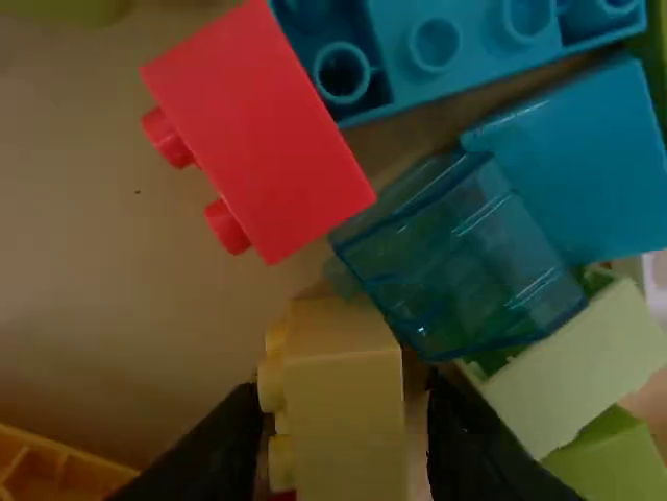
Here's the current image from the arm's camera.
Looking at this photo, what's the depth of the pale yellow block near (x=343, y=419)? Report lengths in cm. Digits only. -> 6.4
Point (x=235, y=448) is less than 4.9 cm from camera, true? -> no
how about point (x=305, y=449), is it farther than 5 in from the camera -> no
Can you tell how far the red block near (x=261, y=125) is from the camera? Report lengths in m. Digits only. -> 0.055
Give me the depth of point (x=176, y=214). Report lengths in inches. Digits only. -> 3.4
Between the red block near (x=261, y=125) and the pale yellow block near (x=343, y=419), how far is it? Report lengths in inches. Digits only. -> 1.8
